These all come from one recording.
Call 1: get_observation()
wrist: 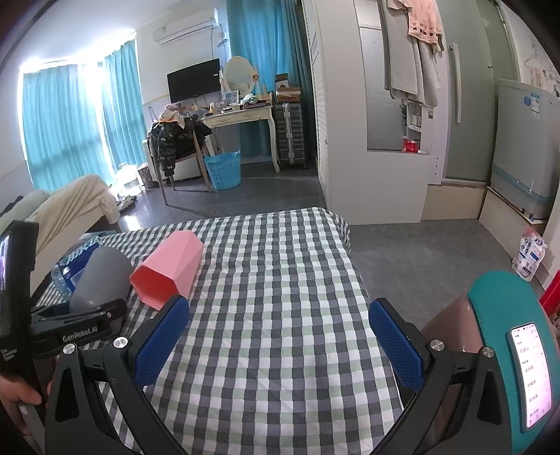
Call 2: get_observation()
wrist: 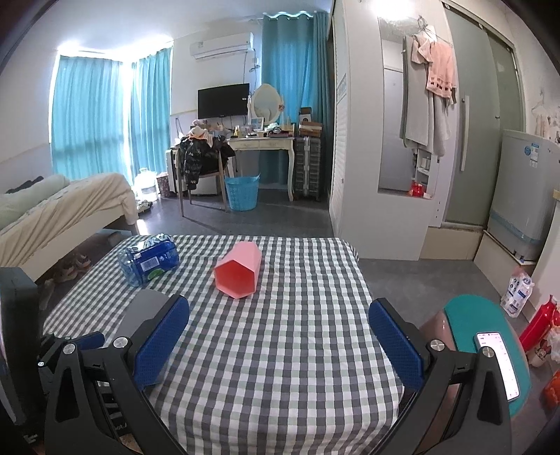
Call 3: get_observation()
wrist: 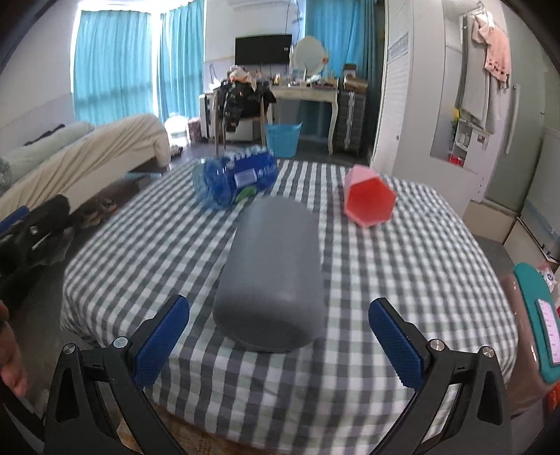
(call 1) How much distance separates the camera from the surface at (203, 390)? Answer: roughly 0.14 m
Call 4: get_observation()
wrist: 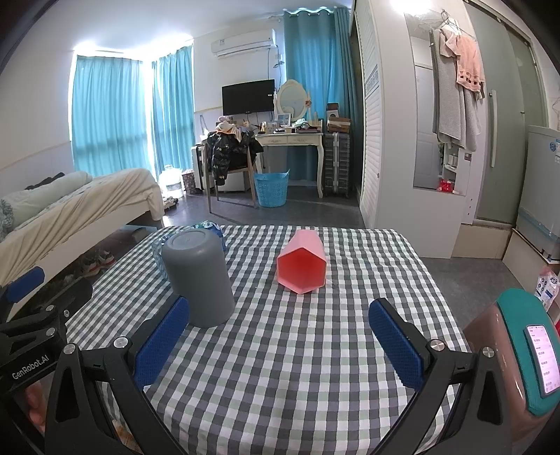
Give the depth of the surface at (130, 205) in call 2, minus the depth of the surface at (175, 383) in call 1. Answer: 1.29 m
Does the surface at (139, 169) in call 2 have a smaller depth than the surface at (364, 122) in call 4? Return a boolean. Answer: false
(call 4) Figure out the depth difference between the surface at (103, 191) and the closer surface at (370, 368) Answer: roughly 0.89 m
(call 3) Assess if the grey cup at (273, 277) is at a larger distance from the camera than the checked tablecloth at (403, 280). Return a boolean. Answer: false
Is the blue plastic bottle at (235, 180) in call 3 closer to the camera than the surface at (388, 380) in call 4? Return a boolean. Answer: false
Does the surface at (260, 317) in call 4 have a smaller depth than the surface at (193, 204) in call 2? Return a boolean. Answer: true
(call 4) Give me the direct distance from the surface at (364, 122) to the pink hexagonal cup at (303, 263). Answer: roughly 1.94 m
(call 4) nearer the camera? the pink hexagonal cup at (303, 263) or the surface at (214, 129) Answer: the pink hexagonal cup at (303, 263)
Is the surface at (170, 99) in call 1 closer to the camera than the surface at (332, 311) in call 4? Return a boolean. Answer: false
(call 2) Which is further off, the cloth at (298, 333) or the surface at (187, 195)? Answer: the surface at (187, 195)
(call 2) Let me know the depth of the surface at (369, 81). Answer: roughly 0.85 m
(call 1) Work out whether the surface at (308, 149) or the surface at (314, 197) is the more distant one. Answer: the surface at (308, 149)
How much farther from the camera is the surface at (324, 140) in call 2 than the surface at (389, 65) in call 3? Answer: 1.00 m
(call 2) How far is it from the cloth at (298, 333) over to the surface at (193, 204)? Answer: roughly 2.32 m
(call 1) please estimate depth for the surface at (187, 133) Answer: roughly 1.50 m
